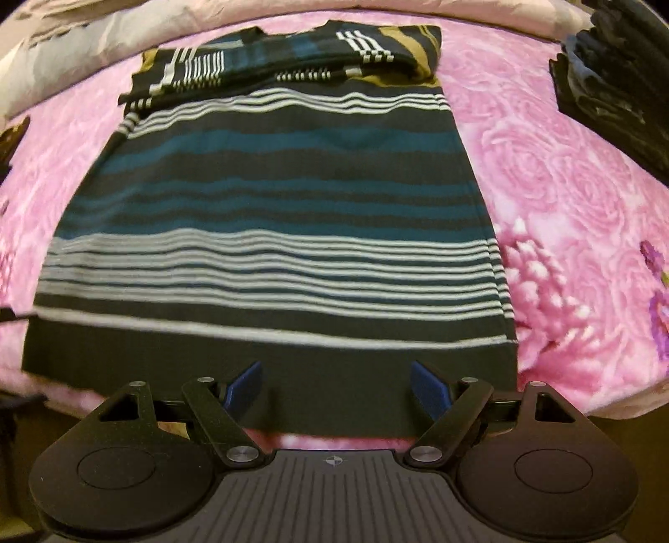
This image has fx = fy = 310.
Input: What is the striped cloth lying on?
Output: It is lying on a pink bedspread with a floral pattern.
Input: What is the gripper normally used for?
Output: It is used for grasping and moving objects.
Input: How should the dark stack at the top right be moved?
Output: Support it from underneath and keep it level so the folded layers stay together.
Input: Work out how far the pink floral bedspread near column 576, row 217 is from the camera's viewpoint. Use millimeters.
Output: Approximately 212mm
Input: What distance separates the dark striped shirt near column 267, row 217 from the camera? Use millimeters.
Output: Approximately 230mm
